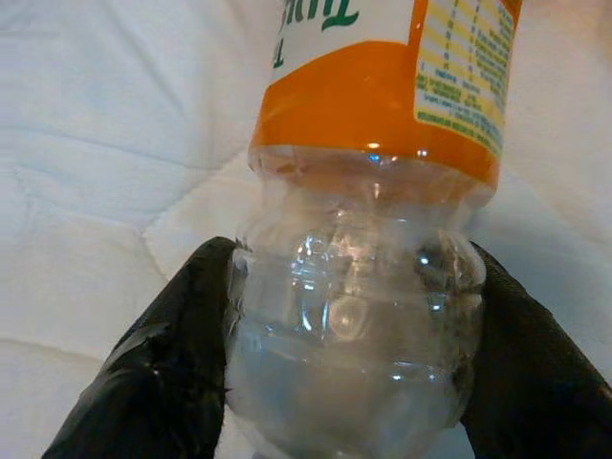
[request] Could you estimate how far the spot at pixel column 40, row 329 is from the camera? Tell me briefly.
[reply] I'd estimate 118 millimeters.
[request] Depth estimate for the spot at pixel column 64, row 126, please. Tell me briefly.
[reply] Estimated at 134 millimeters.
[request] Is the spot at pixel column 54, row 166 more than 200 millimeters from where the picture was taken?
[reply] No.
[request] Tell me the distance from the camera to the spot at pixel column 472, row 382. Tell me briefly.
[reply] Approximately 74 millimeters.
